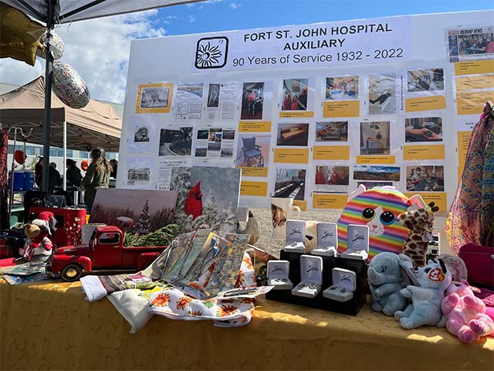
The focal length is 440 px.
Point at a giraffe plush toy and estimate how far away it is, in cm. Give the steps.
Position in the image: (417, 232)
Edges: (414, 266), (421, 207)
Size in pixels = √((421 - 414)² + (266 - 207)²) = 59 px
Physical size ≈ 16.2 cm
Distance = focal length · physical size / size in pixels = 440 · 16.2 / 59 = 120.8 cm
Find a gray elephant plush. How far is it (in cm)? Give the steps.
Position in the image: (388, 281)
Edges: (385, 314), (390, 253)
Size in pixels = √((390 - 385)² + (314 - 253)²) = 61 px
Physical size ≈ 15.4 cm
Distance = focal length · physical size / size in pixels = 440 · 15.4 / 61 = 111.1 cm
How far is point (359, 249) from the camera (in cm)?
117.1
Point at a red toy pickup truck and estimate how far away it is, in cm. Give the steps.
Position in the image: (100, 255)
Edges: (48, 263), (165, 246)
Size in pixels = √((165 - 48)² + (263 - 246)²) = 118 px
Physical size ≈ 35.3 cm
Distance = focal length · physical size / size in pixels = 440 · 35.3 / 118 = 131.6 cm
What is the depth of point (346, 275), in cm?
110.2
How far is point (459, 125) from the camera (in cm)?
171.0
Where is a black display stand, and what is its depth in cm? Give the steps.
Position in the image: (326, 284)
Edges: (268, 292), (366, 287)
Size in pixels = √((366 - 268)² + (292 - 287)²) = 98 px
Physical size ≈ 25.1 cm
Distance = focal length · physical size / size in pixels = 440 · 25.1 / 98 = 112.7 cm
